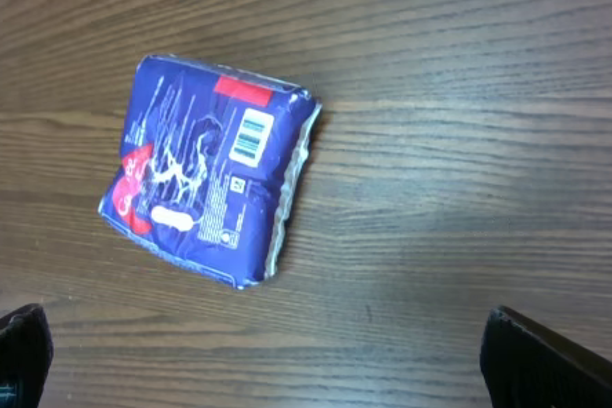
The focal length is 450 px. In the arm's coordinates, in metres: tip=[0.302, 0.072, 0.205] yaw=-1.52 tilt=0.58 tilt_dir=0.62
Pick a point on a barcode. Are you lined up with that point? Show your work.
Barcode: at (257, 121)
Where the gripper would land: (373, 233)
Gap right in the image ≈ -0.062 m
Gap up in the image ≈ 0.071 m
Image right, in the arm's axes = (cos(yaw), sin(yaw)) = (cos(-1.52), sin(-1.52)) = (0.051, -0.999)
Image up, in the arm's axes = (-sin(yaw), cos(yaw)) = (0.999, 0.051)
Move = gap right × image right + gap up × image up = -0.062 × (0.051, -0.999) + 0.071 × (0.999, 0.051) = (0.068, 0.066) m
New position = tip + move = (0.302, 0.072) + (0.068, 0.066) = (0.370, 0.138) m
Length of the move = √(0.068² + 0.066²) = 0.095 m
Lined up (within 0.02 m)? 0.095 ≥ 0.02, so no
